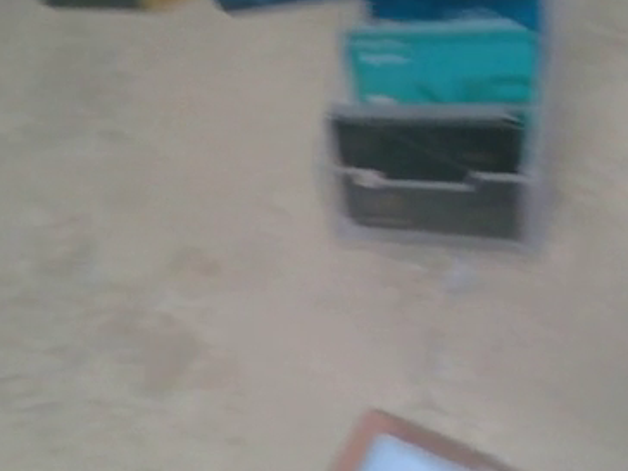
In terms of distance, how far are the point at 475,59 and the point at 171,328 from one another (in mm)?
210

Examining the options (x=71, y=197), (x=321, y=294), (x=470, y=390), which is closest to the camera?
(x=470, y=390)

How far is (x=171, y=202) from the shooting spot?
1.382ft

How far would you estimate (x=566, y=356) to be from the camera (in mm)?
285

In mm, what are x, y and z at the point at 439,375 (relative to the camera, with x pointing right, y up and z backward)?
(57, -64, -304)

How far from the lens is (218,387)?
0.346 m

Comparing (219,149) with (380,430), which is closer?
(380,430)

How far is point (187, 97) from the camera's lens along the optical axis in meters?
0.462

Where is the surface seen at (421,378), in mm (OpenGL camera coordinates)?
(50, -66, -306)

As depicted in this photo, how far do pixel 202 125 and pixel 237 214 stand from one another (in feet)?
0.258

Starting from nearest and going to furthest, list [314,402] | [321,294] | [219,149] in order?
[314,402]
[321,294]
[219,149]

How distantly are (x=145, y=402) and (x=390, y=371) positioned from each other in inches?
5.26

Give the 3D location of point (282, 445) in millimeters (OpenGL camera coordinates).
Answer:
(-15, -99, -317)

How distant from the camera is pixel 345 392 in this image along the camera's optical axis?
317 mm

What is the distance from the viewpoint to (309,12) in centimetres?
45.7

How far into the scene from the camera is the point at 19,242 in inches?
17.95

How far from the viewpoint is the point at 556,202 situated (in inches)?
12.73

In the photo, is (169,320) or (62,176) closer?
(169,320)

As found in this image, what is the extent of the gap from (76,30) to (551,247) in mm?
408

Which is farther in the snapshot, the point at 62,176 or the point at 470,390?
the point at 62,176

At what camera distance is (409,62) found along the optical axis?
0.323 metres

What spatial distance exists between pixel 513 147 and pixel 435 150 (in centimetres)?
3.4

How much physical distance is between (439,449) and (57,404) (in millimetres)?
216
